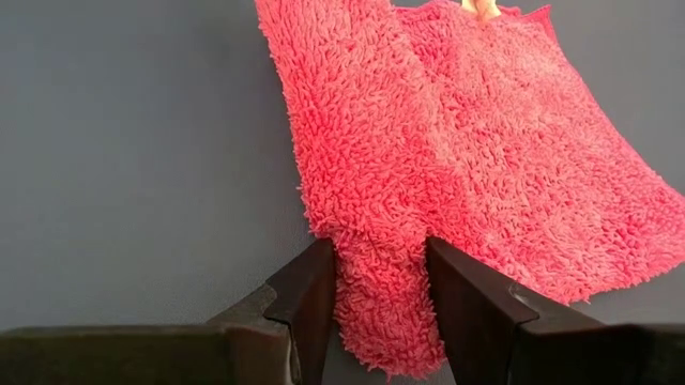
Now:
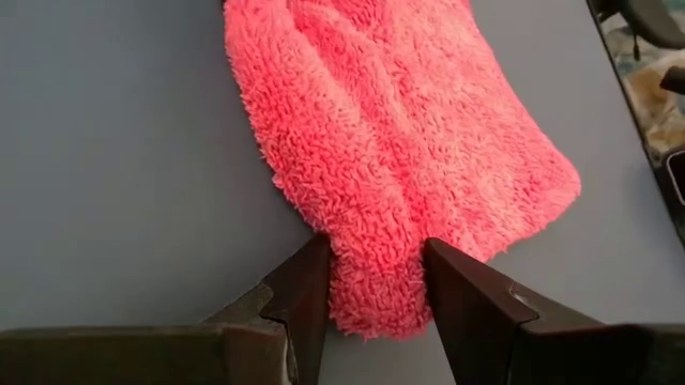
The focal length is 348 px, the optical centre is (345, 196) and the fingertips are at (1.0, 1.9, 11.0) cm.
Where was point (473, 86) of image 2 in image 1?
[554, 115]
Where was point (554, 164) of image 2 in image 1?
[666, 204]
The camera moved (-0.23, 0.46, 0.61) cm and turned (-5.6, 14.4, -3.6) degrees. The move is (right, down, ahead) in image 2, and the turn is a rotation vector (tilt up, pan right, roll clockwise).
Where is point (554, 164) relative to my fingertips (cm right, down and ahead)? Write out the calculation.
Match in image 1: (666, 204)
Lens distortion: too large to triangulate
Estimated depth: about 14.4 cm
Right of the camera: about 8.8 cm
Down from the camera: about -1.4 cm
From the fingertips = (right, down, depth) - fingertips = (8.8, -1.4, 14.4) - (1.0, 1.9, 11.0) = (7.8, -3.3, 3.4) cm
Is that point where the fingertips would close? no
